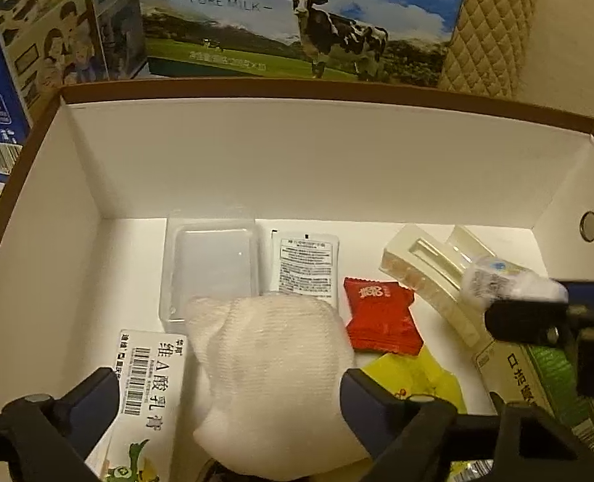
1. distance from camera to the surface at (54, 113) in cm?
Its depth is about 21.7 centimetres.
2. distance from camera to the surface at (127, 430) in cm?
Its depth is about 20.0 centimetres.
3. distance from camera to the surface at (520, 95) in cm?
Its depth is about 78.8 centimetres.
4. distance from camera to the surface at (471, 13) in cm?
Its depth is about 58.7 centimetres.
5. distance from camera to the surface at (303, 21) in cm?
Its depth is about 34.3 centimetres.
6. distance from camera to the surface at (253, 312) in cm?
Its depth is about 19.0 centimetres.
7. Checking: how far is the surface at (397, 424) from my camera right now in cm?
Estimated at 10.3 centimetres.
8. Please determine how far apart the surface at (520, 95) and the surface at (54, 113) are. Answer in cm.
About 83.3 centimetres apart.
